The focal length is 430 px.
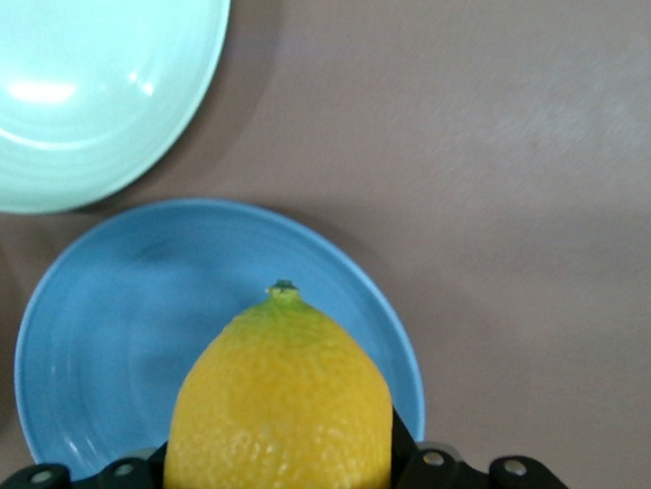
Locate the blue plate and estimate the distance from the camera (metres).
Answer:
[112,320], 0.213 metres

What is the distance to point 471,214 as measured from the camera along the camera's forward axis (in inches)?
7.71

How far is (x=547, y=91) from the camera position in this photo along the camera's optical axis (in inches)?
7.25

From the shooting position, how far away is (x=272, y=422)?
93mm

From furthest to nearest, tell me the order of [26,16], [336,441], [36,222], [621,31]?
[36,222] → [26,16] → [621,31] → [336,441]

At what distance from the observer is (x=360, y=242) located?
0.671 ft

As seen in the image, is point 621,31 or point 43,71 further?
point 43,71

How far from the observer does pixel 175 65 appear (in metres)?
0.189

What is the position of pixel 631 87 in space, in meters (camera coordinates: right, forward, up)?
(0.127, 0.180, 0.065)

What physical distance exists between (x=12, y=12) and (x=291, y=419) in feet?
0.729

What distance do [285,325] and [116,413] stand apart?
0.159 meters

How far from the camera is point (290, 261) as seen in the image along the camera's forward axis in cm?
19.8

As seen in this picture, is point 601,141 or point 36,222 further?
point 36,222

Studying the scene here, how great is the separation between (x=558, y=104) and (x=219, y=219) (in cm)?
15.5

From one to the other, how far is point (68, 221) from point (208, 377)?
0.528ft

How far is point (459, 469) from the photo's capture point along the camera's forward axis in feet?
0.351

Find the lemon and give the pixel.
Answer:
(282,411)

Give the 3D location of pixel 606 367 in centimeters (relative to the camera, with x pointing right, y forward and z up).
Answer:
(13.1, 19.8, -5.7)

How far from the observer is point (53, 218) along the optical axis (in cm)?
22.2
